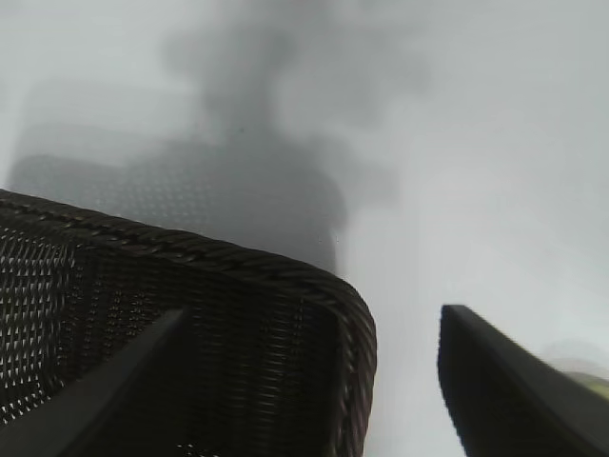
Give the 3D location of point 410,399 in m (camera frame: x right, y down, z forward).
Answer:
(0.063, 0.112, 0.303)

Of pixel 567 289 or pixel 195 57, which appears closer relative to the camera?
pixel 567 289

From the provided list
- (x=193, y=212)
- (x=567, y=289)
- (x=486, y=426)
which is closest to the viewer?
(x=486, y=426)

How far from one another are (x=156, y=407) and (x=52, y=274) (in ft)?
0.995

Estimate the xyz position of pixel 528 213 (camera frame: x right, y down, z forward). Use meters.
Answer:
(0.133, -0.002, 0.296)

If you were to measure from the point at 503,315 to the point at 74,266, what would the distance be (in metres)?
0.301

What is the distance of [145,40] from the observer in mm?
383

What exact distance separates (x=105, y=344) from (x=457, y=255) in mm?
253

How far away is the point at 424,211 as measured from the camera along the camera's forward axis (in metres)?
0.312

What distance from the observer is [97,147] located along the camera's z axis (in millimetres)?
383

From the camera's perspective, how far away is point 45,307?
35.7cm

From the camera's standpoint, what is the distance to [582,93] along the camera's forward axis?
0.296 metres

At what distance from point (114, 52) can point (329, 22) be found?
0.174 meters

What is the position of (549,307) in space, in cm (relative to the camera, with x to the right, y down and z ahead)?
(14.1, 5.3, 28.8)

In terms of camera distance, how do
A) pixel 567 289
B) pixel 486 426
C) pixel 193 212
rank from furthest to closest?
pixel 193 212
pixel 567 289
pixel 486 426

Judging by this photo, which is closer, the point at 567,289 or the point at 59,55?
the point at 567,289

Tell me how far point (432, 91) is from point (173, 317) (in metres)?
0.258

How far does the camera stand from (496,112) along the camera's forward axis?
308 mm

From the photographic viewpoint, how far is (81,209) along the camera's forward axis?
0.266 m

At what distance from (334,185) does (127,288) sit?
0.549 ft

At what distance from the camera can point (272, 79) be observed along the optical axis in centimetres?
35.1

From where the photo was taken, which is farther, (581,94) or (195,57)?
(195,57)

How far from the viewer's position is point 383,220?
31.8 cm
